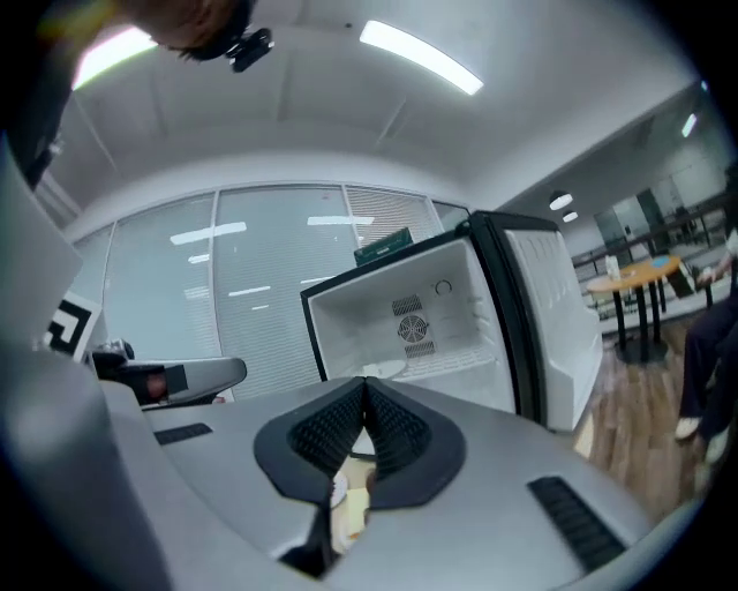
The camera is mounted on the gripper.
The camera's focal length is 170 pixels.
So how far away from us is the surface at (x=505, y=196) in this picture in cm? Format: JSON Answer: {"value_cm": 184.4}
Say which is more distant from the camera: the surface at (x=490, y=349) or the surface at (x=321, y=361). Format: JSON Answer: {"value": "surface at (x=321, y=361)"}
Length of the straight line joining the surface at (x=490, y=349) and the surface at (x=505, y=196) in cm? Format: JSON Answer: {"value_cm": 265.9}
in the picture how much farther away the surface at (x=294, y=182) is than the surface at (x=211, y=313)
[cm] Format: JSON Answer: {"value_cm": 40.1}
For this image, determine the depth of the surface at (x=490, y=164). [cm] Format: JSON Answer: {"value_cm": 185.2}
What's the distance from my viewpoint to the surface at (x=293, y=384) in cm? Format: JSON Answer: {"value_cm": 98.2}
